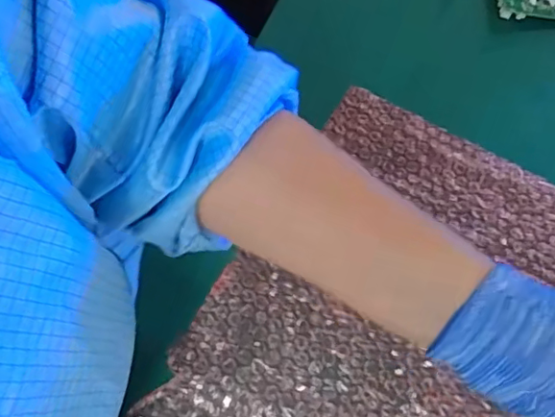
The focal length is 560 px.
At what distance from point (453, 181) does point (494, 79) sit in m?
0.153

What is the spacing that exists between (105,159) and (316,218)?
10.6cm

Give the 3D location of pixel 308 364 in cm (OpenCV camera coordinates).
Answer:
(2.2, 11.0, 39.9)

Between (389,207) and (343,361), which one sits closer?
(389,207)

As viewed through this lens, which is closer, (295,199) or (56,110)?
(56,110)

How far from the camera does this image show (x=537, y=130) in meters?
0.519

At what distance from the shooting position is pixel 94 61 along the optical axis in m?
0.242

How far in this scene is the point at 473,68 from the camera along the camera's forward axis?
1.783 ft

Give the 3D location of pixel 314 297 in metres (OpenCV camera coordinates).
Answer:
(0.028, 0.065, 0.414)

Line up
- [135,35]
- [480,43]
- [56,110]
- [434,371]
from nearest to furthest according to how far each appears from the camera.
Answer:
[56,110]
[135,35]
[434,371]
[480,43]

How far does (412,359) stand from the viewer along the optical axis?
393mm

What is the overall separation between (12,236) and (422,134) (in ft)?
1.114

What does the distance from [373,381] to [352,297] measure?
0.133 m

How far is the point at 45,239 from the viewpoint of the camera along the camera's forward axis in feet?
0.722

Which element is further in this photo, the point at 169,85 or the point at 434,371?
the point at 434,371

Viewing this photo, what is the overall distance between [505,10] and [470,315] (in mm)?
355

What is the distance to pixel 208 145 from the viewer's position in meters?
0.275

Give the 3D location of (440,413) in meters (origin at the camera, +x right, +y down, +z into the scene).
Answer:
(0.111, 0.140, 0.379)

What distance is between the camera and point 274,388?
1.289 ft

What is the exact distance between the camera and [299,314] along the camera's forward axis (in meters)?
0.413

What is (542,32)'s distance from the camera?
49.1 cm

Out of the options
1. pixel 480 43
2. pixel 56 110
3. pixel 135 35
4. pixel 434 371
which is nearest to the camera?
pixel 56 110

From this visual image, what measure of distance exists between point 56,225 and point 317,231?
11.7 centimetres
